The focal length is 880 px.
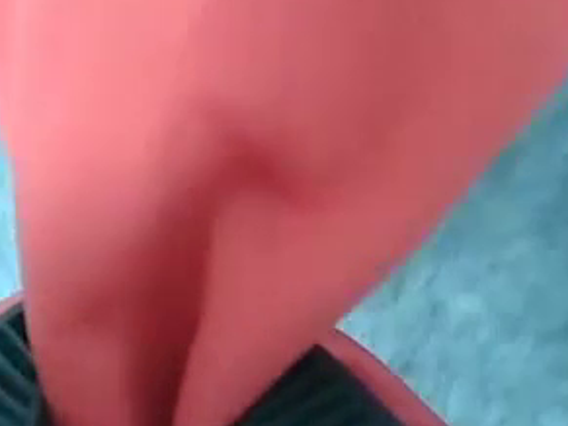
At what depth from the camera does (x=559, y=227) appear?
23.4cm

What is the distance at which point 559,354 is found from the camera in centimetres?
23.5

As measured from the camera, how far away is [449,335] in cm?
24.1

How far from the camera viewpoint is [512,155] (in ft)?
0.78

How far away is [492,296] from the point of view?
9.38 inches

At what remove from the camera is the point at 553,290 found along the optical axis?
0.23 metres

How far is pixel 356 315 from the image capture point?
0.811ft

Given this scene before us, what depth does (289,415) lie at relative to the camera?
0.10 meters

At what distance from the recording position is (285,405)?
0.348 feet
